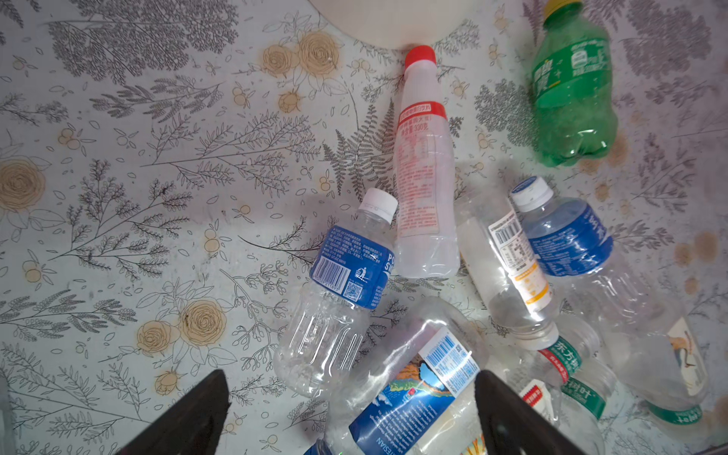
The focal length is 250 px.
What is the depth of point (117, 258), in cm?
22.1
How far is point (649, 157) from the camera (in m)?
0.321
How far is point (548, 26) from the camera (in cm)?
27.2
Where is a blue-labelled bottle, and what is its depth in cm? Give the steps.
Pixel: (322, 338)
Edges: (311, 279), (376, 307)
Apparent size = sqrt((376 - 311)^2 + (307 - 279)^2) = 71 px
Physical size ≈ 5.5 cm
Depth = focal length * physical size / apparent size = 250 * 5.5 / 71 = 19.4 cm
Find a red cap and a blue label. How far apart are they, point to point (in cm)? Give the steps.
Red cap: at (423, 52), depth ≈ 24.2 cm
Blue label: at (352, 266), depth ≈ 19.1 cm
Difference in the image plane ≈ 19.7 cm
Depth difference = 24.2 - 19.1 = 5.1 cm
Straight-line distance = sqrt(difference in the image plane^2 + depth difference^2) = sqrt(19.7^2 + 5.1^2) = 20.3 cm
